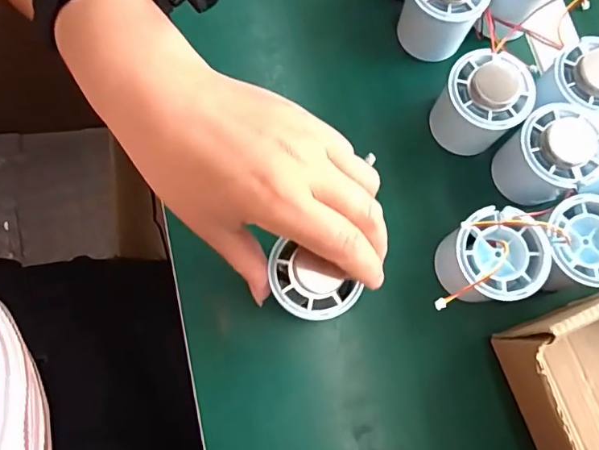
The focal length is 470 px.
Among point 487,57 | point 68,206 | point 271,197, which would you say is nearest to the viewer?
point 271,197

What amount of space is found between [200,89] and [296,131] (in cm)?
5.0

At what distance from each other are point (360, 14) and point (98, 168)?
0.825 m

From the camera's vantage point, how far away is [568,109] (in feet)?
0.950

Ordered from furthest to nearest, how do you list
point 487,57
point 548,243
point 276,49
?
point 276,49, point 487,57, point 548,243

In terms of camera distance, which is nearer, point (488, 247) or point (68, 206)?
point (488, 247)

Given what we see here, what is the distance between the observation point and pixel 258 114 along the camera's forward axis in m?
0.222

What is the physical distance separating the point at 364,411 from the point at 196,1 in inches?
10.38

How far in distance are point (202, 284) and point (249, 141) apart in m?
0.134

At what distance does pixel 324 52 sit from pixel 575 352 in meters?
0.276

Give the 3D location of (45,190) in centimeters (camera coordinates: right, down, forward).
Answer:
(-54.7, -7.4, 102.5)

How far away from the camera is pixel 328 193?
0.221 meters

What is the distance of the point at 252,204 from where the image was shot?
215 mm

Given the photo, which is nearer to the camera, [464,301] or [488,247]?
[488,247]

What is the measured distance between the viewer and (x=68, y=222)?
1.056m

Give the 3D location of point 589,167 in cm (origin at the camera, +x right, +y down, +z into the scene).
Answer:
(18.0, -3.6, 28.4)

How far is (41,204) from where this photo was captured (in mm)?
1030

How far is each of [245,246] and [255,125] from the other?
0.068 meters

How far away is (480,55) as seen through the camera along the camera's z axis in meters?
0.299

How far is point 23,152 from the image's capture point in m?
1.060

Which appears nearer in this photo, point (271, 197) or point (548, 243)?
point (271, 197)

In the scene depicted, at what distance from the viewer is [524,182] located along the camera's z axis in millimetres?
316

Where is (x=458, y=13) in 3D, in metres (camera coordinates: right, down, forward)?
(0.105, -0.140, 0.306)
